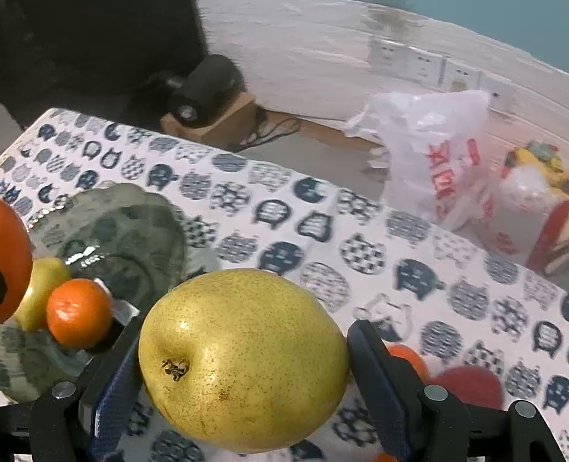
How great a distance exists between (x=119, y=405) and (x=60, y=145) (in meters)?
0.534

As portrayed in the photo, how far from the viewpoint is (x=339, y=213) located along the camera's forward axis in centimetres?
30.8

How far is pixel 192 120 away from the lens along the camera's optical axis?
824 millimetres

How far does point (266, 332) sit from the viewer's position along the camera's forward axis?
85 millimetres

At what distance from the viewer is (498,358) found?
23.6 centimetres

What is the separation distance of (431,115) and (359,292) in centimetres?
48.7

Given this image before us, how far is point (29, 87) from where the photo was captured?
1.880ft

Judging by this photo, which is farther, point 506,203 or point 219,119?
point 219,119

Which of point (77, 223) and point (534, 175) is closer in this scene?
point (77, 223)

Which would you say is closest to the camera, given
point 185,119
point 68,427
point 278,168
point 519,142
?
point 68,427

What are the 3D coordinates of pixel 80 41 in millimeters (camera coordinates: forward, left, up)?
(549, 430, 424)

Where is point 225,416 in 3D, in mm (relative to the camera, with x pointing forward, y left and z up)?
(74, 14, -46)

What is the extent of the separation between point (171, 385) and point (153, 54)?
0.890 meters

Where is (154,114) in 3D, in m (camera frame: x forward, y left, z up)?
(0.849, 0.356, 0.330)

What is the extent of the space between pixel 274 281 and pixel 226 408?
42 millimetres

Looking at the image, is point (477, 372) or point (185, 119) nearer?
point (477, 372)

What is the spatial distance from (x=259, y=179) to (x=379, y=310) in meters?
0.177

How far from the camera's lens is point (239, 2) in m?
0.725

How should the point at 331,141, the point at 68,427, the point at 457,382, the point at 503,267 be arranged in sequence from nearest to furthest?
the point at 68,427 → the point at 457,382 → the point at 503,267 → the point at 331,141

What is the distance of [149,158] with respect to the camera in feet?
1.284

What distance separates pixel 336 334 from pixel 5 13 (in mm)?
791

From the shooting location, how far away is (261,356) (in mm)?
80

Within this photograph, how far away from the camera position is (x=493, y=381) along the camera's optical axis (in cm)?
18.7
